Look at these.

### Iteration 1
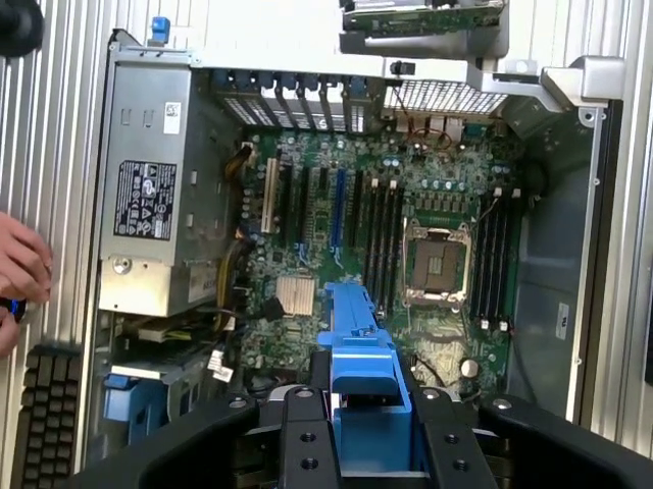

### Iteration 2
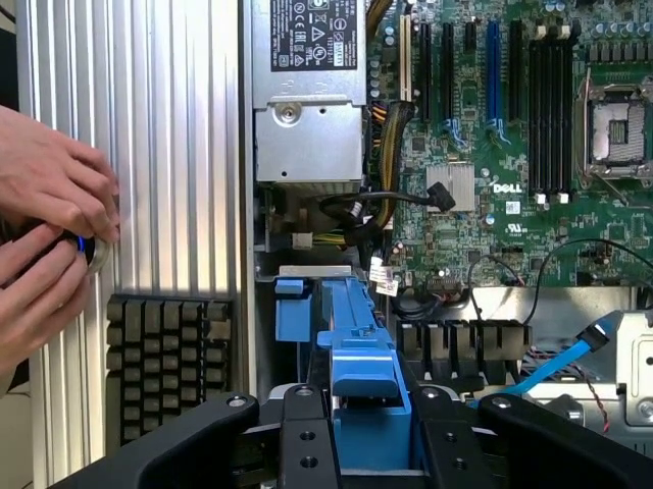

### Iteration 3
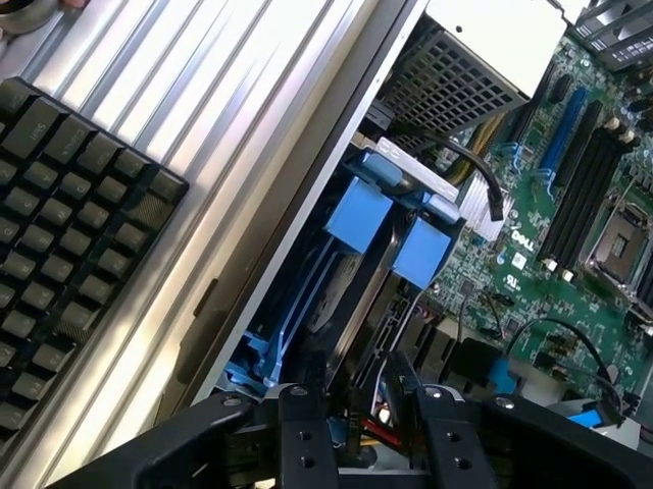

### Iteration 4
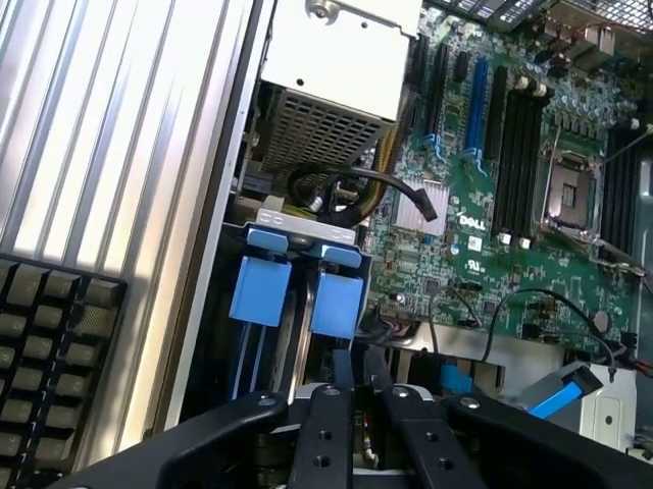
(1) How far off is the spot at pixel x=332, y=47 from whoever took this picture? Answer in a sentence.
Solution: The distance between the lens and the spot at pixel x=332, y=47 is 17.3 cm.
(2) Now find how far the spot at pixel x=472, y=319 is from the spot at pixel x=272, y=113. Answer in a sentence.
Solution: The vector from the spot at pixel x=272, y=113 to the spot at pixel x=472, y=319 has a length of 23.5 cm.
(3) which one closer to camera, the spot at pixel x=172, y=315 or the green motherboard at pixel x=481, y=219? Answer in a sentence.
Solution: Comparing the spot at pixel x=172, y=315 with the green motherboard at pixel x=481, y=219, the nearer to the camera is the spot at pixel x=172, y=315.
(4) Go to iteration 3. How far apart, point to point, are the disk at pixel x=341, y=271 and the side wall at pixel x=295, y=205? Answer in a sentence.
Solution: The actual distance between the disk at pixel x=341, y=271 and the side wall at pixel x=295, y=205 is close to 6.3 cm.
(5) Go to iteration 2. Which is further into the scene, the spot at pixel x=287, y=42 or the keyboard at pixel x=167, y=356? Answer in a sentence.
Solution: Checking the spot at pixel x=287, y=42 against the keyboard at pixel x=167, y=356, the farther from the camera turns out to be the keyboard at pixel x=167, y=356.
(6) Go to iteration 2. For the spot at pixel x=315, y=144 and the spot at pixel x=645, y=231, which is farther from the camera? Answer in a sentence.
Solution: For the spot at pixel x=315, y=144 versus the spot at pixel x=645, y=231, the deeper object is the spot at pixel x=645, y=231.
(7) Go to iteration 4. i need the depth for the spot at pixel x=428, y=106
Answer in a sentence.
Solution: Along the camera's viewing axis, the spot at pixel x=428, y=106 is 34.7 cm out.
